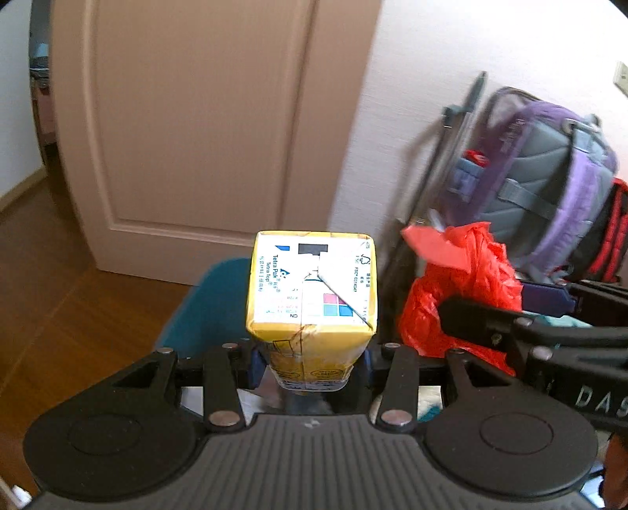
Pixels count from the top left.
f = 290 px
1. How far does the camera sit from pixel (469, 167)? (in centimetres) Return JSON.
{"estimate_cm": 53.7}
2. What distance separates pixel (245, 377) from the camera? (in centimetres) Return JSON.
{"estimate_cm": 9.3}
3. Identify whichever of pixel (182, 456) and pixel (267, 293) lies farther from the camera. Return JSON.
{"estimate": "pixel (267, 293)"}
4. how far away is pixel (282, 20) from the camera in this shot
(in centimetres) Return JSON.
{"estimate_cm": 41.2}
